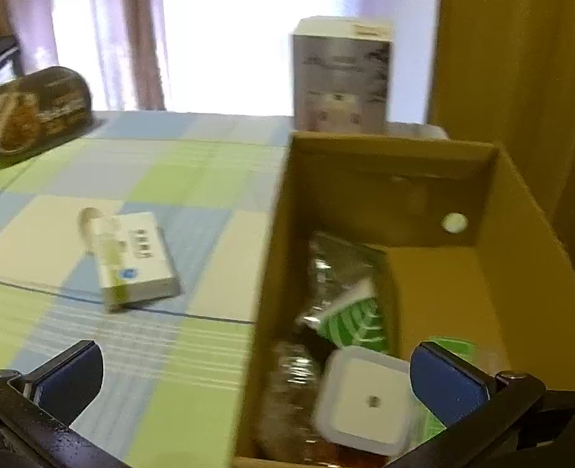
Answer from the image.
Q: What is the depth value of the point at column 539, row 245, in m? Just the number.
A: 0.339
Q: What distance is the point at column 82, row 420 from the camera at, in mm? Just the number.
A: 337
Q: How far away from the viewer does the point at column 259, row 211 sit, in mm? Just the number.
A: 571
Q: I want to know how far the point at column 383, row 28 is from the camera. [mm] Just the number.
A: 580
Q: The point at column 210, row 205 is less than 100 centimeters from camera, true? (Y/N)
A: Y
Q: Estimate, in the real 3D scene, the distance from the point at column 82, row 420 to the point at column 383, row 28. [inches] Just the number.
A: 22.4
